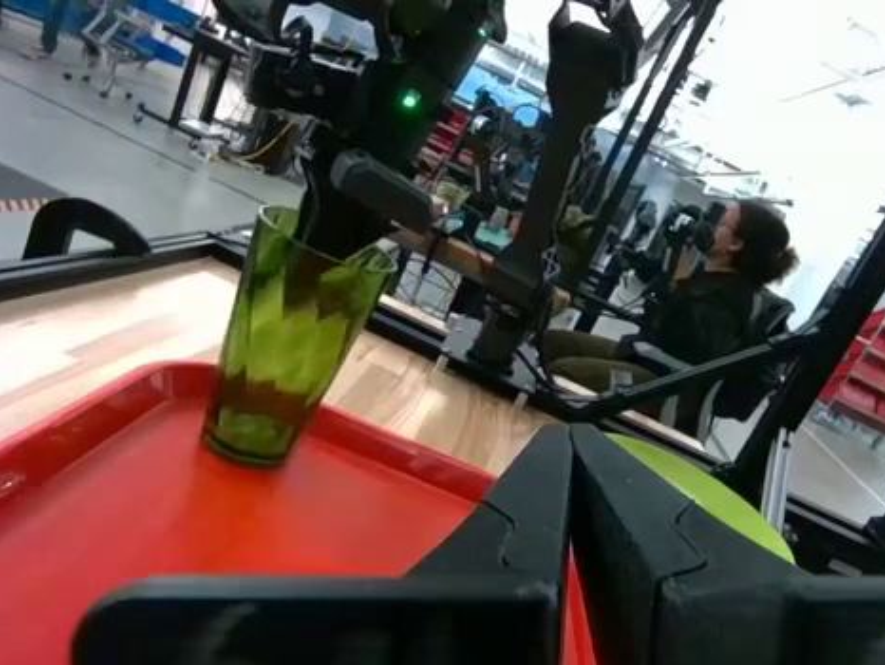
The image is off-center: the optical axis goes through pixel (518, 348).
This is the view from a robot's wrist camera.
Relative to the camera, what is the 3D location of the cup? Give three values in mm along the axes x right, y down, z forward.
(-123, -32, 364)
